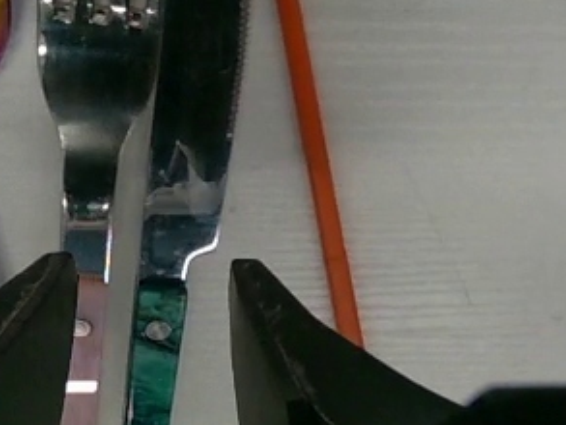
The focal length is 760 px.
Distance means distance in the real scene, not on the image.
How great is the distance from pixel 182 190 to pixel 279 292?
2.06 inches

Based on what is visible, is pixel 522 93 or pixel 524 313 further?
pixel 524 313

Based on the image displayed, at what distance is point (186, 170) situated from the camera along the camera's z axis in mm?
163

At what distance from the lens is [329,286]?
19.0 cm

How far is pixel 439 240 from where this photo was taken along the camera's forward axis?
0.188 m

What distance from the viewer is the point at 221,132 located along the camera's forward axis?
0.521 ft

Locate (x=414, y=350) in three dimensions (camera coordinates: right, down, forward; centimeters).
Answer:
(3.4, 3.6, 20.6)

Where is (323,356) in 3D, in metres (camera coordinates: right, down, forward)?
(0.005, 0.018, 0.095)

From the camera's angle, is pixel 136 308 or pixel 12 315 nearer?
pixel 12 315

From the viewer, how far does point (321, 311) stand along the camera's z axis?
193 millimetres

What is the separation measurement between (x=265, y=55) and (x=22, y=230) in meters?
0.067

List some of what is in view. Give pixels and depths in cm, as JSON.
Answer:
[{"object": "orange chopstick", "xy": [304, 136], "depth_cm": 16.5}, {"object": "pink-handled fork", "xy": [87, 97], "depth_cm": 15.0}, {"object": "teal-handled knife", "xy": [198, 20], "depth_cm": 14.5}]

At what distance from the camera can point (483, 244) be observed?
19.1cm

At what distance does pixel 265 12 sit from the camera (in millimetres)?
150

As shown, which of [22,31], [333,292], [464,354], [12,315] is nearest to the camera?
[12,315]

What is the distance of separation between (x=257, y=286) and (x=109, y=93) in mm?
55

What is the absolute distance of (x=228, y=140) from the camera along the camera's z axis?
0.160m

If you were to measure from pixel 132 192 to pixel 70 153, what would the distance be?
0.055ft
